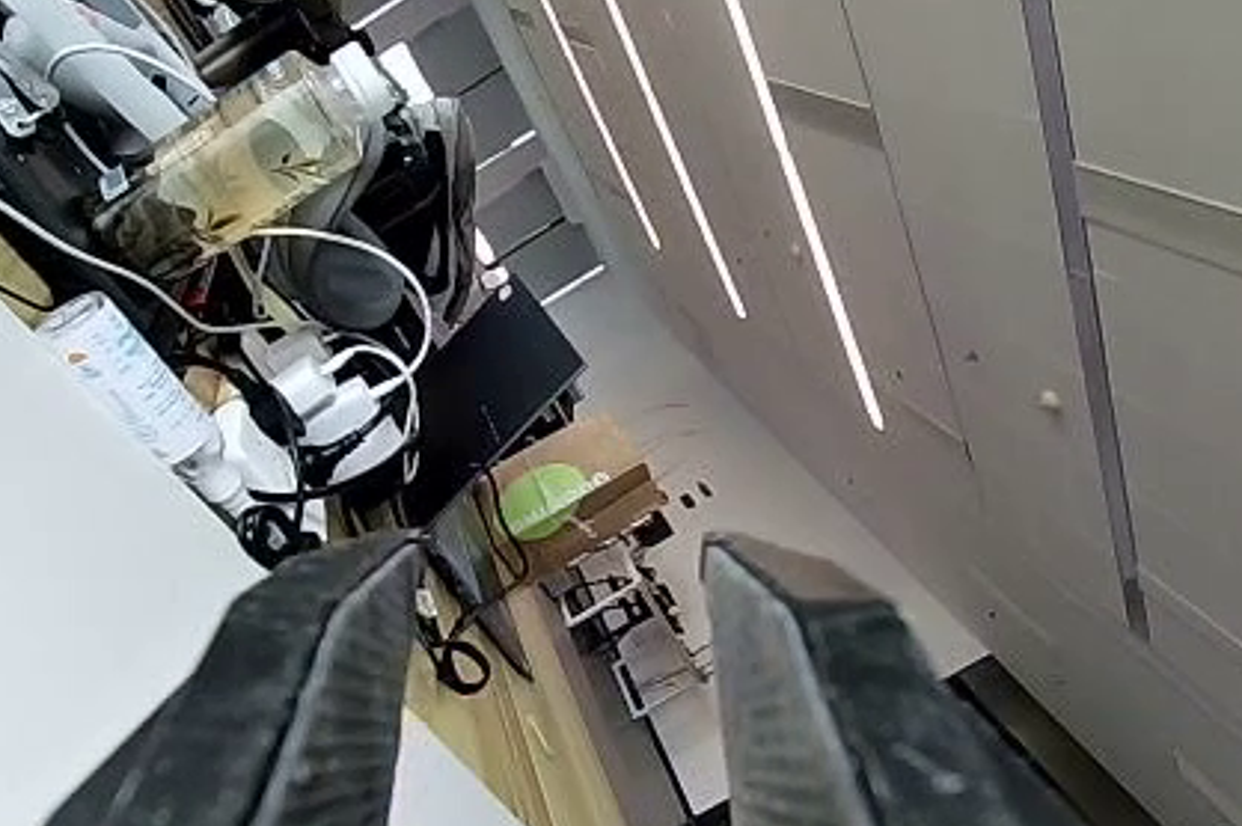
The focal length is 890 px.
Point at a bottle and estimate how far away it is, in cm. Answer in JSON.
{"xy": [283, 135], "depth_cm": 50.0}
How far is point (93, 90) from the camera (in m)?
0.521
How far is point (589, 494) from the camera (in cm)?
142.5
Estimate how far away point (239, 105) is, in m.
0.500
